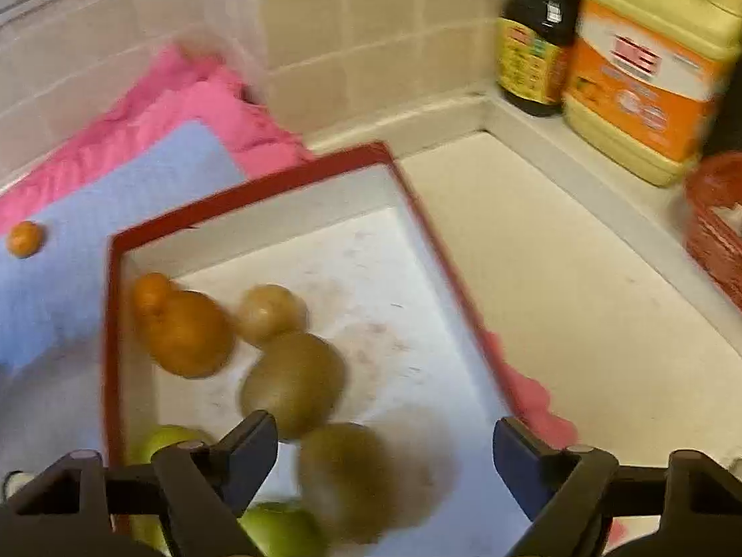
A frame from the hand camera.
Q: To list the yellow jug ahead of the blurred kiwi when naming things across the image from one edge to the other, which edge, right or left, do you begin at? Answer in JSON.
A: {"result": "right"}
Q: From which side of the photo should a sideways-moving cover start so that the small tangerine @ <151, 290> stays visible longer than the blurred kiwi, right or left? Answer in JSON.
A: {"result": "right"}
Q: Would light from a torch held at the yellow jug have to travel left or right across the picture to reach the small tangerine @ <151, 290>? Answer in JSON.
A: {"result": "left"}
